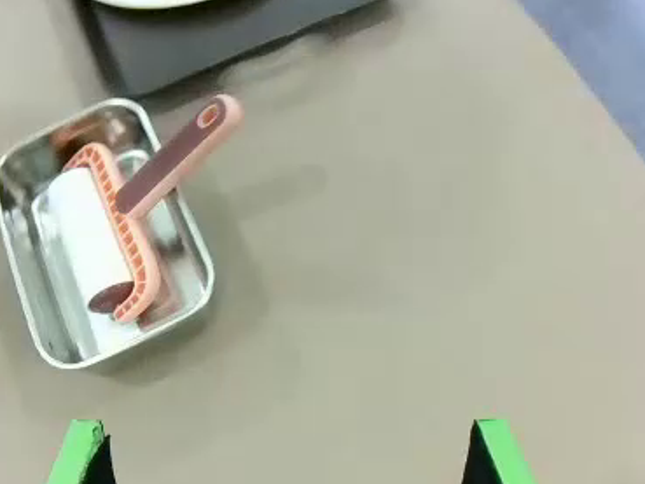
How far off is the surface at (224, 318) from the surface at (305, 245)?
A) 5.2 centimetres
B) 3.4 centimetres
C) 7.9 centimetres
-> C
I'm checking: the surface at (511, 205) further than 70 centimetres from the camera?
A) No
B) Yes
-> A
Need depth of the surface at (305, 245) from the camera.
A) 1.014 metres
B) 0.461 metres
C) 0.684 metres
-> B
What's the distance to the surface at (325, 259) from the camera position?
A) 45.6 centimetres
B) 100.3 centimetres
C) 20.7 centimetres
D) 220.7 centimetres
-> A
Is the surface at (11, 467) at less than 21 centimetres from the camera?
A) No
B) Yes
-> A
